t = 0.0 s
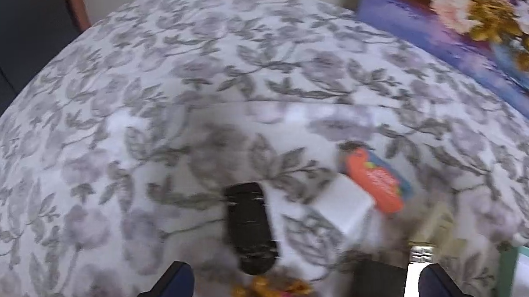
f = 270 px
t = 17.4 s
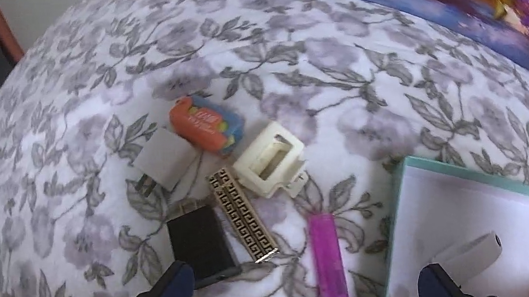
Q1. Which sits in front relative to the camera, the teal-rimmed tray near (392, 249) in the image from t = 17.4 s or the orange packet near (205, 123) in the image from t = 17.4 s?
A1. The teal-rimmed tray.

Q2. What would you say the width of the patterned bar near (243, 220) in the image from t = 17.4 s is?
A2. 0.8 inches.

